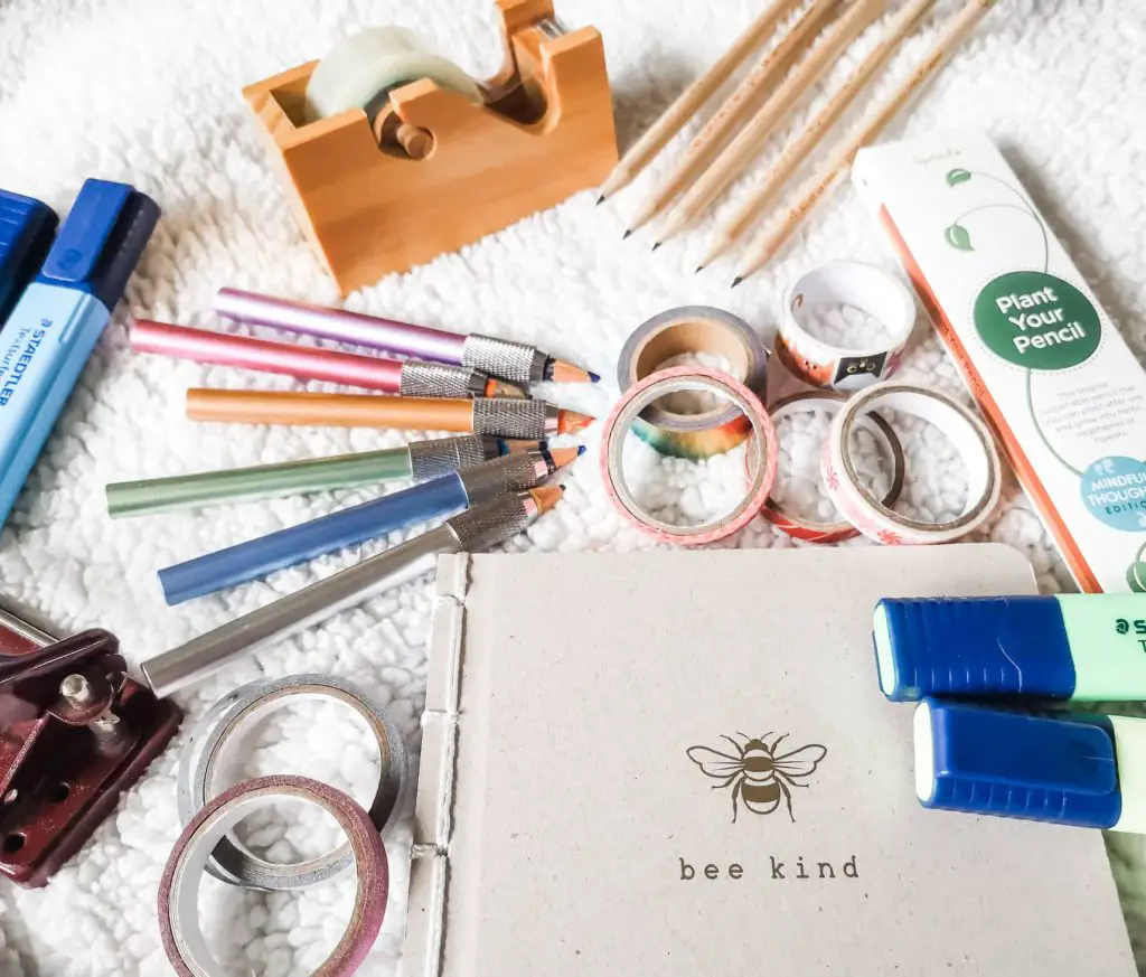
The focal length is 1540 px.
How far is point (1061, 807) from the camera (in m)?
0.348
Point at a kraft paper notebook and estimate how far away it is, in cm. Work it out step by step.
Pixel: (650, 780)
Opposite edges: (426, 717), (1108, 866)
Span in pixels = sqrt((1108 - 426)^2 + (866 - 717)^2) = 698 px
Real span: about 16.6 cm
Depth = focal length * real span / span in pixels = 1540 * 16.6 / 698 = 36.6 cm
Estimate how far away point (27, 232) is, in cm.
45.8
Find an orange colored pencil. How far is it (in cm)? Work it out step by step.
Pixel: (386, 411)
Opposite edges: (187, 404), (592, 419)
Span in pixels = sqrt((592 - 187)^2 + (419 - 404)^2) = 405 px
Real span: about 11.4 cm
Depth = focal length * real span / span in pixels = 1540 * 11.4 / 405 = 43.3 cm
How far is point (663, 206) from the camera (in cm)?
45.5
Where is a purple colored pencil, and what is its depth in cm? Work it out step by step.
Pixel: (401, 337)
Opposite edges: (216, 299), (598, 378)
Span in pixels = sqrt((598 - 216)^2 + (378 - 299)^2) = 390 px
Real span: about 11.3 cm
Depth = focal length * real span / span in pixels = 1540 * 11.3 / 390 = 44.6 cm
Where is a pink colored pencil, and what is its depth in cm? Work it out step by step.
Pixel: (292, 359)
Opposite edges: (128, 336), (523, 394)
Span in pixels = sqrt((523 - 128)^2 + (394 - 336)^2) = 399 px
Real span: about 11.5 cm
Depth = focal length * real span / span in pixels = 1540 * 11.5 / 399 = 44.4 cm
